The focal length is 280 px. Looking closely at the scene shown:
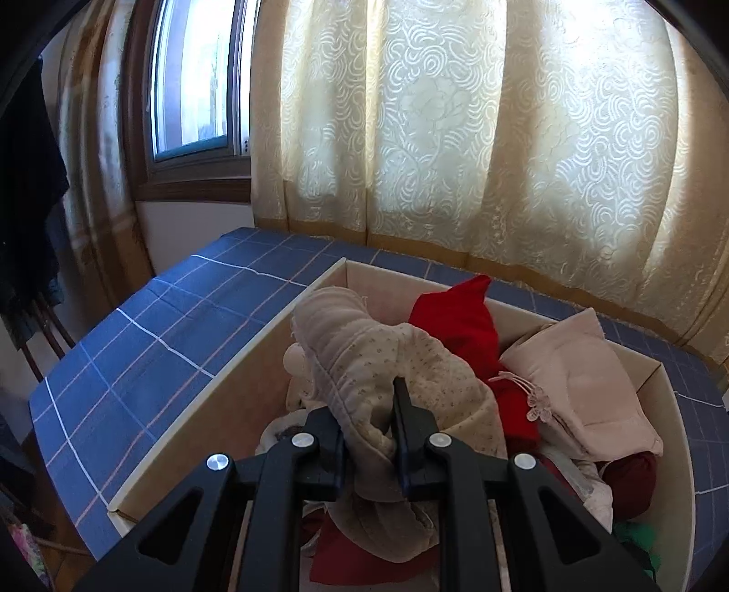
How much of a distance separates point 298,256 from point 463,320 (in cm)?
27.8

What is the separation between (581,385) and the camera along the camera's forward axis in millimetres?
158

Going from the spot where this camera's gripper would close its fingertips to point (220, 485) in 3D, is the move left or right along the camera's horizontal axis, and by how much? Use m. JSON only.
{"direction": "left", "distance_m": 0.038}

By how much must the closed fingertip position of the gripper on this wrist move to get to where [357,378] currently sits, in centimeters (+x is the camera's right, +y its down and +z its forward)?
(-0.5, -1.5, -3.8)

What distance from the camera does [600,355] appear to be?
6.83 inches

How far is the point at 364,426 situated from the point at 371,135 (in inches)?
15.53

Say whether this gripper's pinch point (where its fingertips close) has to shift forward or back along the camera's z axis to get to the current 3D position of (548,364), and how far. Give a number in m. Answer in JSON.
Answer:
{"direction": "forward", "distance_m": 0.028}

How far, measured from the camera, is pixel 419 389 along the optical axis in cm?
10.2

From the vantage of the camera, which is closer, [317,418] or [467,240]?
[317,418]

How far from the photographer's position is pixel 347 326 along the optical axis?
10.2 cm

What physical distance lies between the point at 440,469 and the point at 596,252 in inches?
16.85

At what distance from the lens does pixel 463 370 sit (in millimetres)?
108

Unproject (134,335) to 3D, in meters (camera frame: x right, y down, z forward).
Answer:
(-0.274, 0.026, 0.241)

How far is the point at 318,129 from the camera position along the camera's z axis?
0.37 meters

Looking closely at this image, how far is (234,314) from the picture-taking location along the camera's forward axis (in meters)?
0.28

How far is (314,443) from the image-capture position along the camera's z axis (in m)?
0.07

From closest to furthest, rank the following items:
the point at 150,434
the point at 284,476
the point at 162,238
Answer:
the point at 284,476, the point at 150,434, the point at 162,238

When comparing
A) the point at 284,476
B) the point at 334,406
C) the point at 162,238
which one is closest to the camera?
the point at 284,476

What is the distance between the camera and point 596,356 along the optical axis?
0.567 feet

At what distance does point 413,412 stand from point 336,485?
0.04m

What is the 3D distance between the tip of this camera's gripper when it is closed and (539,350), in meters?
0.12

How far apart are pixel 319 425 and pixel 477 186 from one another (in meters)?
0.37

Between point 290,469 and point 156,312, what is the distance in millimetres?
330

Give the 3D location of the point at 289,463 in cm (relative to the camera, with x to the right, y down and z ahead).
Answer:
(-2.1, 4.0, 6.5)

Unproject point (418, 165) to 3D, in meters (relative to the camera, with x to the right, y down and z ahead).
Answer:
(0.071, -0.212, 0.355)

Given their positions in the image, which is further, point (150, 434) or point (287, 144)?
point (287, 144)

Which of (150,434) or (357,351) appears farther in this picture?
(150,434)
